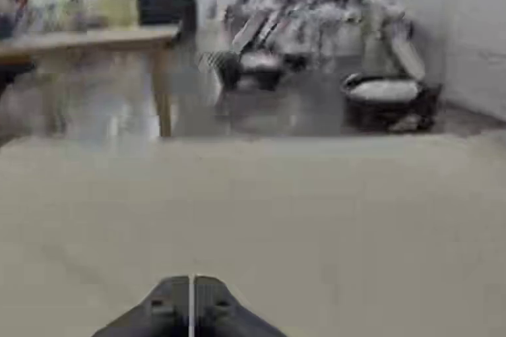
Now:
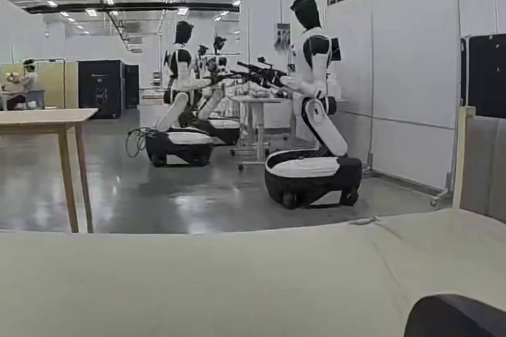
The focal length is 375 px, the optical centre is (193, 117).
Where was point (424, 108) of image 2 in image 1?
[499, 39]
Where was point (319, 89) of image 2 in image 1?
[401, 11]
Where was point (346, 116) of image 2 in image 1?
[421, 43]
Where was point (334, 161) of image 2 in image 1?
[413, 85]
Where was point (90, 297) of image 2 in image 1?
[231, 193]
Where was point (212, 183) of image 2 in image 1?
[285, 108]
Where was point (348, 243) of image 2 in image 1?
[457, 151]
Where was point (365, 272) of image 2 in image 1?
[483, 174]
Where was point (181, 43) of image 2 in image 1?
out of view
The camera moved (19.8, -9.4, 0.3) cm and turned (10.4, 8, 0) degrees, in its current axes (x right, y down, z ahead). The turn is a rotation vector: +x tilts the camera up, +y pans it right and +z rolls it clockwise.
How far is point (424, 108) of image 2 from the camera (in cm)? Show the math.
In image 1: (499, 39)
Lens distortion: too large to triangulate
Estimated depth: about 266.8 cm
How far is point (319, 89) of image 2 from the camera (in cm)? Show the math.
In image 1: (401, 11)
Lens distortion: too large to triangulate
Estimated depth: about 247.0 cm
